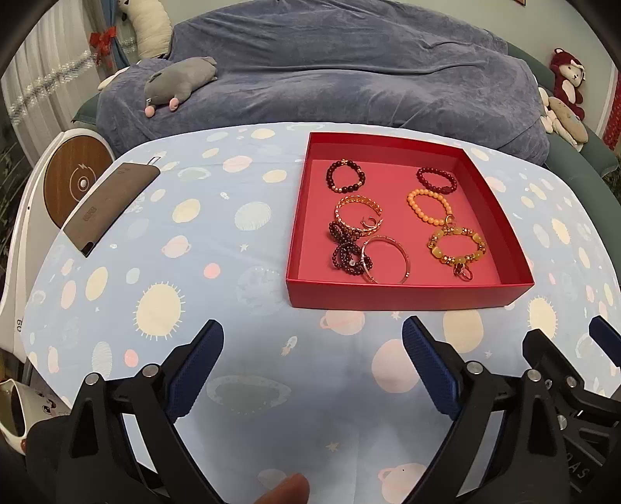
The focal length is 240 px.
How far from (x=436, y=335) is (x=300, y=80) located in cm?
98.5

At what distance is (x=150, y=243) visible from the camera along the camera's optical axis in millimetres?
267

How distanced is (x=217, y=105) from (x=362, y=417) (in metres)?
1.012

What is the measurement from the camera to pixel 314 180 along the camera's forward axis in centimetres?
31.6

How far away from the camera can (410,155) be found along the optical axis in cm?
32.1

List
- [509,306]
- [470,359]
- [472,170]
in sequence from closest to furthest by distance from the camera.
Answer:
[470,359] → [509,306] → [472,170]

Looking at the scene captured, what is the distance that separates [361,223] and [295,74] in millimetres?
1001

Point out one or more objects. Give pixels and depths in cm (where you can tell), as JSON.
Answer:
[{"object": "red tray", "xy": [407, 299], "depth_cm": 18.3}, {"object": "grey pouch", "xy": [108, 202], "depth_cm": 30.3}, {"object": "grey plush", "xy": [178, 81], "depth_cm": 71.3}, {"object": "thin bangle", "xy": [405, 256]}, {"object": "planet-print tablecloth", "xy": [233, 271], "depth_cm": 23.9}, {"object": "yellow stone bracelet", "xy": [436, 252]}]

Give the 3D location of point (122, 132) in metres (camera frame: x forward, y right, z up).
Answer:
(0.763, -0.895, 0.570)

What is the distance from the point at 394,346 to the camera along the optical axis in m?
0.188

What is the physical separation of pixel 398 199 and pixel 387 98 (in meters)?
0.674

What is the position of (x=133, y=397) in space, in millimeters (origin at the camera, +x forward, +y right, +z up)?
(45, -52, -43)

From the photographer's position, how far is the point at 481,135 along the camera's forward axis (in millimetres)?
713

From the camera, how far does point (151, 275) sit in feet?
0.777

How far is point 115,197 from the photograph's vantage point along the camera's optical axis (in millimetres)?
307

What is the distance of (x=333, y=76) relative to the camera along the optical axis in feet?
2.643

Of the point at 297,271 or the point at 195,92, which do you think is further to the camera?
the point at 195,92

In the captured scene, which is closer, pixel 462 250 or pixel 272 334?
pixel 272 334
